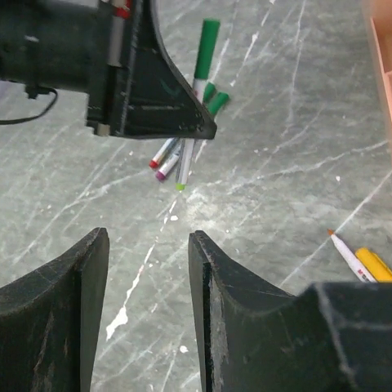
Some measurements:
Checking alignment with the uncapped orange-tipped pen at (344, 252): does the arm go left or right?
right
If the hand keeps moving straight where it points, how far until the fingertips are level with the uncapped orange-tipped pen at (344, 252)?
~3.2 inches
